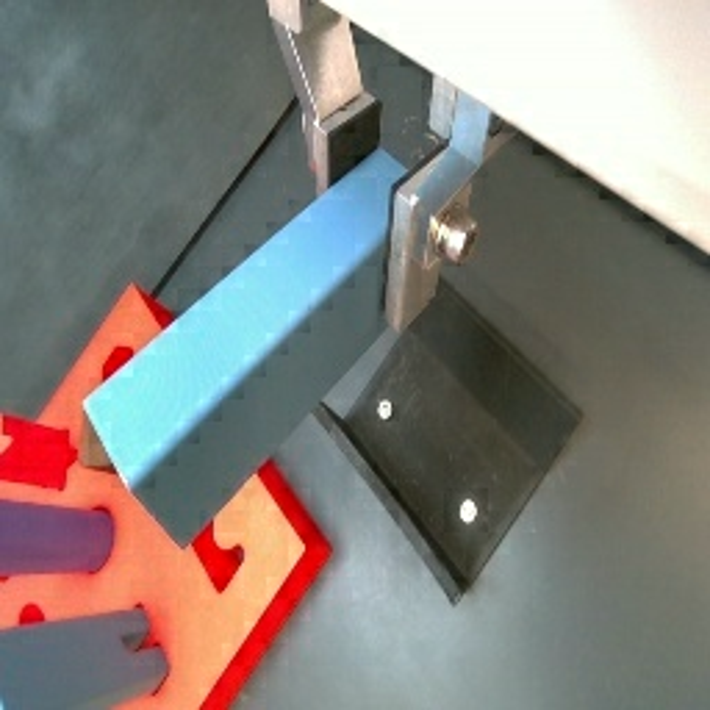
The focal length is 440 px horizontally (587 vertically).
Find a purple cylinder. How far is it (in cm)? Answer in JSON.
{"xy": [34, 539], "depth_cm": 25.6}
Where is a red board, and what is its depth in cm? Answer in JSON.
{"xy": [214, 608], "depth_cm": 27.2}
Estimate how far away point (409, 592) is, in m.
0.286
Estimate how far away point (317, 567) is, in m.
0.299
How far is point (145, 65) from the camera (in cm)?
37.1
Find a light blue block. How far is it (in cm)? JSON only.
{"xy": [184, 425], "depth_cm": 10.8}
